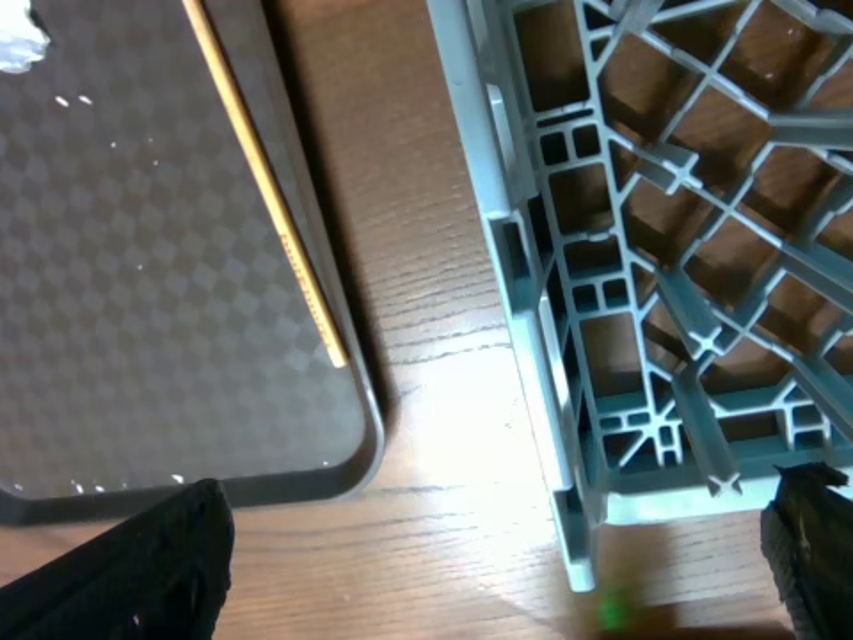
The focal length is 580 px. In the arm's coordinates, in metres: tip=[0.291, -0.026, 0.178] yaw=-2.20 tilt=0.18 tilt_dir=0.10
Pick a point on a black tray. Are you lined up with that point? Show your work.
Black tray: pixel (128, 367)
Going straight down, the gripper lands at: (525, 346)
Error right in the image ≈ -0.230 m
Error up in the image ≈ -0.059 m
Image right, in the arm's axes = (cos(yaw), sin(yaw)) = (cos(-2.20), sin(-2.20)) = (-0.589, -0.808)
Image up, in the arm's axes = (-sin(yaw), cos(yaw)) = (0.808, -0.589)
Move = error right × image right + error up × image up = -0.230 × (-0.589, -0.808) + (-0.059) × (0.808, -0.589) = (0.088, 0.221) m
Goal = tip + move = (0.291, -0.026) + (0.088, 0.221) = (0.379, 0.195) m
Distance to move = √(0.088² + 0.221²) = 0.238 m
Lined up (within 0.02 m)? 0.238 ≥ 0.02, so no
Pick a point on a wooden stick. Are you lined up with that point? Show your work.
Wooden stick: pixel (203, 29)
Going straight down, the gripper lands at: (525, 346)
Error right in the image ≈ -0.152 m
Error up in the image ≈ 0.111 m
Image right, in the arm's axes = (cos(yaw), sin(yaw)) = (cos(-2.20), sin(-2.20)) = (-0.589, -0.808)
Image up, in the arm's axes = (-sin(yaw), cos(yaw)) = (0.808, -0.589)
Move = error right × image right + error up × image up = -0.152 × (-0.589, -0.808) + 0.111 × (0.808, -0.589) = (0.179, 0.057) m
Goal = tip + move = (0.291, -0.026) + (0.179, 0.057) = (0.470, 0.031) m
Distance to move = √(0.179² + 0.057²) = 0.188 m
Lined up (within 0.02 m)? 0.188 ≥ 0.02, so no
